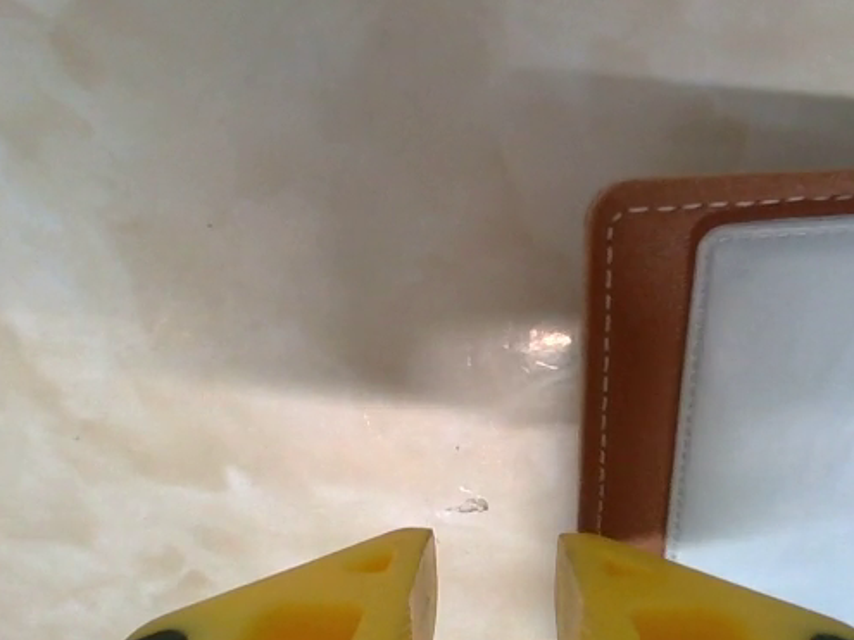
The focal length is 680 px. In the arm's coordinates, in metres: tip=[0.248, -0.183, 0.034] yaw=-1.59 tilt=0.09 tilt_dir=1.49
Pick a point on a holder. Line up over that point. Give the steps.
Holder: at (632, 363)
Spot straight below the gripper: (509, 456)
Gap right in the image ≈ 0.018 m
Gap up in the image ≈ 0.023 m
Image right, in the arm's axes = (cos(yaw), sin(yaw)) = (cos(-1.59), sin(-1.59)) = (-0.019, -1.000)
Image up, in the arm's axes = (-sin(yaw), cos(yaw)) = (1.000, -0.019)
Move = gap right × image right + gap up × image up = 0.018 × (-0.019, -1.000) + 0.023 × (1.000, -0.019) = (0.023, -0.018) m
Target = tip + move = (0.248, -0.183) + (0.023, -0.018) = (0.271, -0.201) m
Distance to move = √(0.023² + (-0.018)²) = 0.029 m
Lined up before moving (within 0.02 m)? 0.029 ≥ 0.02, so no
